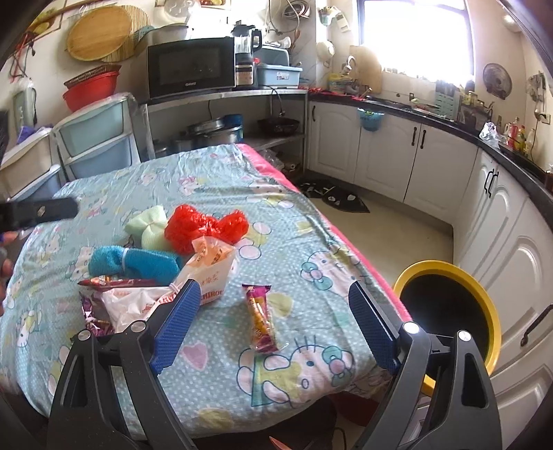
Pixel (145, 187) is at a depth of 48.8 centimetres.
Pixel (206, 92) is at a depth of 81.5 centimetres.
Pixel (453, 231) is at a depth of 100.2 centimetres.
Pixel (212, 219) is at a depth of 29.4 centimetres.
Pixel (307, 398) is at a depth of 15.1 centimetres.
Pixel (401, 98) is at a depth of 129.7 centimetres.
